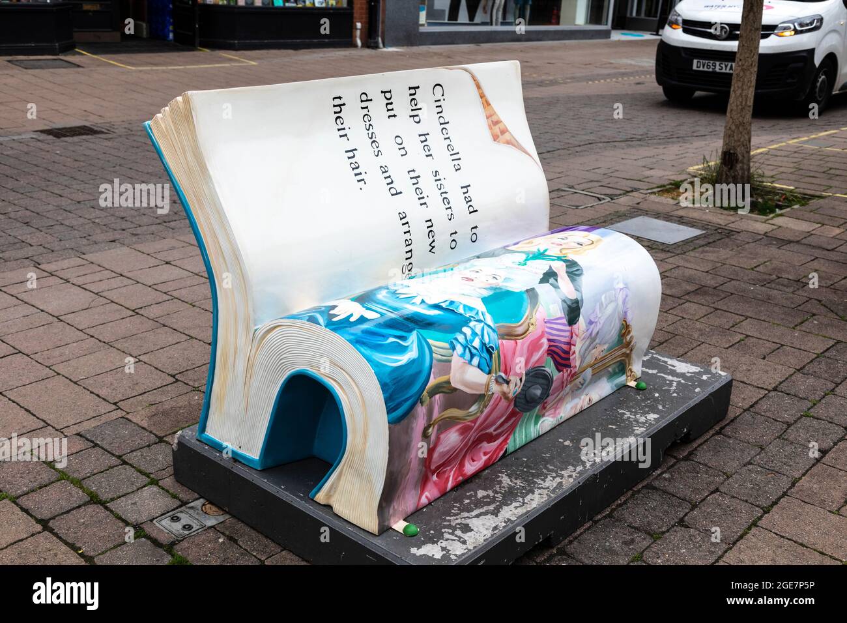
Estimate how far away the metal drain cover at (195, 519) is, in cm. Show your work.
Opposite edges: (153, 522), (229, 516)
True size ~ 27.4 cm
Apparent size = sqrt((229 - 153)**2 + (522 - 516)**2) = 76 px
Focal length ~ 870 px
Depth = focal length * true size / apparent size = 870 * 27.4 / 76 = 313.7 cm
